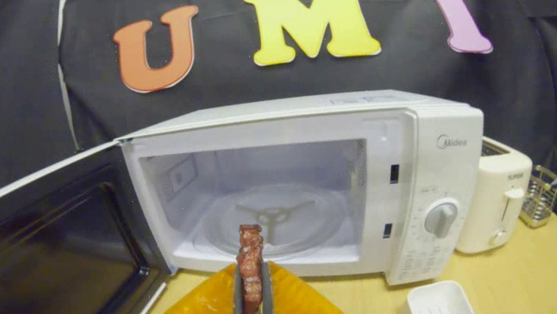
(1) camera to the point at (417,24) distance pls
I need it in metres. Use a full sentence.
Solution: Measured from the camera, the point at (417,24) is 0.571 m away.
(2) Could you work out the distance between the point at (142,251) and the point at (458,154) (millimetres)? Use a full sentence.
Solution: Between the point at (142,251) and the point at (458,154), the distance is 396 mm.
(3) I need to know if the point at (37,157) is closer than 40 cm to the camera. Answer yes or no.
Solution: No
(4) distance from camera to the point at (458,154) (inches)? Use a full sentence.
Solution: From the viewpoint of this photo, the point at (458,154) is 8.0 in away.
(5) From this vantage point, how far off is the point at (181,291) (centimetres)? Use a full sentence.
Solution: In camera coordinates, the point at (181,291) has a depth of 29.9 cm.
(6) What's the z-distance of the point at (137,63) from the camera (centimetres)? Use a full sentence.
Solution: In camera coordinates, the point at (137,63) has a depth of 67.7 cm.
